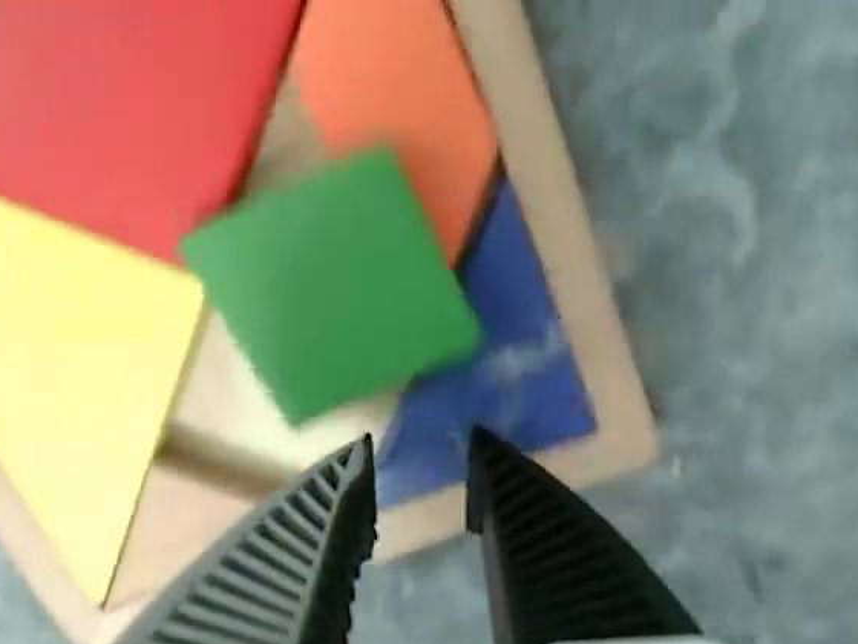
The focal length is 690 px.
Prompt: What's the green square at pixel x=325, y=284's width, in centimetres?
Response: I'd estimate 3.5 cm.

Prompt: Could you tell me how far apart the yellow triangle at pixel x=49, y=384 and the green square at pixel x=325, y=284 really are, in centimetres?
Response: It comes to 5.3 cm.

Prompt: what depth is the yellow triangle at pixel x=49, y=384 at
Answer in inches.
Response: That's 4.7 in.

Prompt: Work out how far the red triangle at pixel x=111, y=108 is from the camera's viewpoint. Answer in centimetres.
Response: That's 10.5 cm.

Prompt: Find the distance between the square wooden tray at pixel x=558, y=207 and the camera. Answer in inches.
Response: I'd estimate 4.5 in.

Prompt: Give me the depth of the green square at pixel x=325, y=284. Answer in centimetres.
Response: Looks like 10.7 cm.

